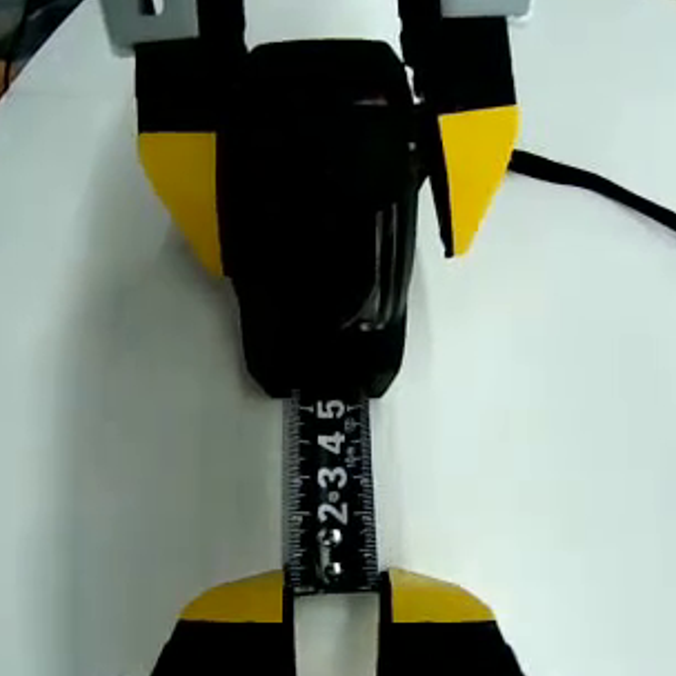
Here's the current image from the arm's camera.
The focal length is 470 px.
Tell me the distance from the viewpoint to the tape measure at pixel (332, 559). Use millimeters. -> About 115 millimeters.
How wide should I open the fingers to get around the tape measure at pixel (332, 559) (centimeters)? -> Best guess: 2.3 centimeters.
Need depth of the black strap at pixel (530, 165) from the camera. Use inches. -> Approximately 7.1 inches.
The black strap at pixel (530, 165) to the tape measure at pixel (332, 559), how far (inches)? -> approx 6.8 inches
